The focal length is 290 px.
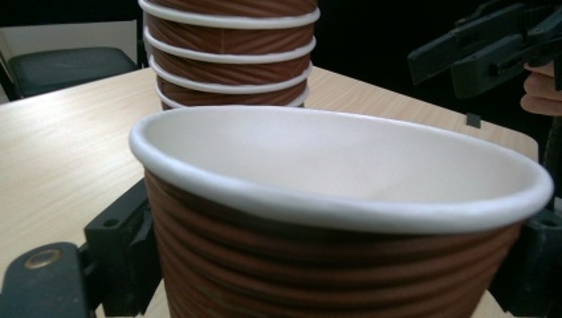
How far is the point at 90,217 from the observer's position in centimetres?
25.0

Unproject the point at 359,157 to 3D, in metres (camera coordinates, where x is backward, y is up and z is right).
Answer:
(-0.099, 0.001, 0.027)

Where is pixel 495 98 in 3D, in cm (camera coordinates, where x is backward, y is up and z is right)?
(-53.4, 11.4, 40.0)

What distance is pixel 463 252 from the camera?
4.4 centimetres

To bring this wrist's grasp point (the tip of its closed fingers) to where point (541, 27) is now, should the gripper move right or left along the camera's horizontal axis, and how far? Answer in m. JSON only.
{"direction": "right", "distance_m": 0.145}

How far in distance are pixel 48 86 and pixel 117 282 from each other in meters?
1.154

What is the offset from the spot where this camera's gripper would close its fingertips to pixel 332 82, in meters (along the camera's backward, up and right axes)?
(-0.428, 0.152, 0.086)

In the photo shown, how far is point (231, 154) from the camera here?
9.4cm

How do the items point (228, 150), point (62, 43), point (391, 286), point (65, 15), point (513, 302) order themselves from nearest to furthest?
1. point (391, 286)
2. point (513, 302)
3. point (228, 150)
4. point (65, 15)
5. point (62, 43)

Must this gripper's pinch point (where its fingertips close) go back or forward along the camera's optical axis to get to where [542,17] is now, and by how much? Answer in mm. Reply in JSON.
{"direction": "forward", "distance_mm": 91}

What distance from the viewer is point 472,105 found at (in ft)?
1.845

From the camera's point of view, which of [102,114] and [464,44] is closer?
[464,44]

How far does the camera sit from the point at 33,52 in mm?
1121

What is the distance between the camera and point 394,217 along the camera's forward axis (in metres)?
0.038

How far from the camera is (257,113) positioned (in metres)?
0.097

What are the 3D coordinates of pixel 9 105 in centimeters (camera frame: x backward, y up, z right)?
(-38.3, 7.2, -36.3)

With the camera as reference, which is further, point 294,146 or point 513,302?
point 294,146

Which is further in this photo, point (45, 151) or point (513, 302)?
point (45, 151)

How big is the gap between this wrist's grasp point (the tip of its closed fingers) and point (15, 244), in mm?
250

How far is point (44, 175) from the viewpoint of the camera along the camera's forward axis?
0.285 meters

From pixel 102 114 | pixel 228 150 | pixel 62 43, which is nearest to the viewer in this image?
pixel 228 150

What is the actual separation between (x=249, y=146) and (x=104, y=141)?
0.315 meters

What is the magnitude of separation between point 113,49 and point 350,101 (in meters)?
1.186

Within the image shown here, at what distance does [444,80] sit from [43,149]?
2.186ft

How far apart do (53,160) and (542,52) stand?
42.6 cm

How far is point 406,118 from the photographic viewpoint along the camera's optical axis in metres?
0.454

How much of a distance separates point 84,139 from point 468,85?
385 millimetres
